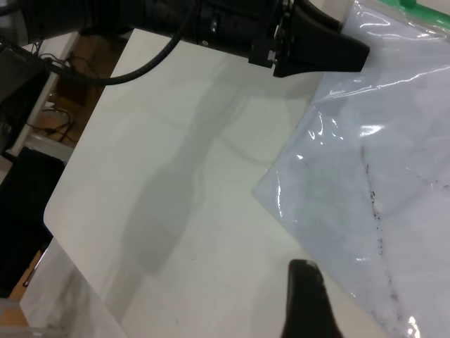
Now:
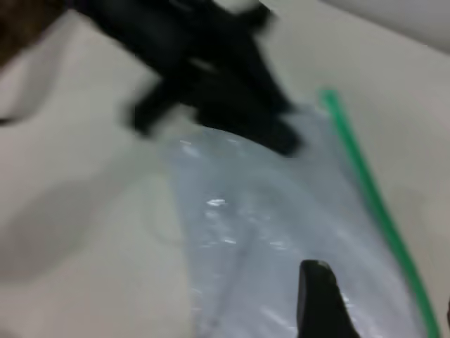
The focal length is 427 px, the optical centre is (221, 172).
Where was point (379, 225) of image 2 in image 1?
out of view
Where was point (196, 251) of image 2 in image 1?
[344, 206]
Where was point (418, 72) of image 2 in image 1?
out of view
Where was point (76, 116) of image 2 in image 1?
[166, 113]
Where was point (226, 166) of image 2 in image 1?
[346, 98]
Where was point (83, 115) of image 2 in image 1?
[172, 109]
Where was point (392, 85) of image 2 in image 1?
out of view
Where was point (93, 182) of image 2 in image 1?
[204, 171]
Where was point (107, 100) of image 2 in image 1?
[190, 85]
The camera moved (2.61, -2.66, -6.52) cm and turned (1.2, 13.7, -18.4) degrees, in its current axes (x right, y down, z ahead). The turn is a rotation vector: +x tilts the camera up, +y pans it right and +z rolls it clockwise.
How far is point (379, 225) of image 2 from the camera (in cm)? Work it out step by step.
Same point in image 1: out of view, so can't triangulate
Depth: about 37.3 cm
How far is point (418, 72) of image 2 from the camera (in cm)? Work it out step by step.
Same point in image 1: out of view, so can't triangulate
Depth: about 42.7 cm
